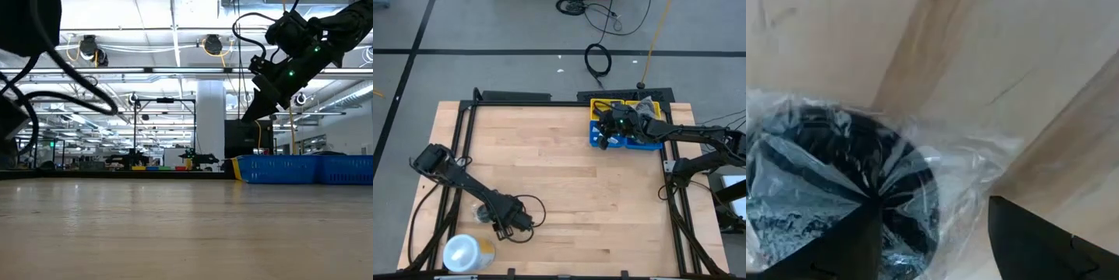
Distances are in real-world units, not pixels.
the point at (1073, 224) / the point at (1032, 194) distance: 2.6 centimeters
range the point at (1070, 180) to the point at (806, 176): 8.9 centimeters
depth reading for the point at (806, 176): 9.9 centimeters
